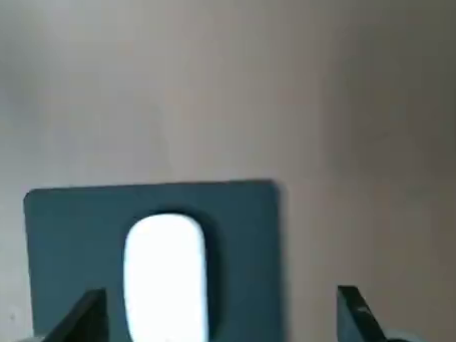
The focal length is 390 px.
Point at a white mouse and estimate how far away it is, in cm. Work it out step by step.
Location: (163, 258)
Opposite edges: (123, 289), (205, 285)
Apparent size = sqrt((205 - 123)^2 + (289 - 285)^2) = 82 px
Physical size: about 6.4 cm
Distance = focal length * physical size / apparent size = 390 * 6.4 / 82 = 30.4 cm
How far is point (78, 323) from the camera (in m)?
0.12
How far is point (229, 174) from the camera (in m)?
0.30
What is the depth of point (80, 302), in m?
0.13
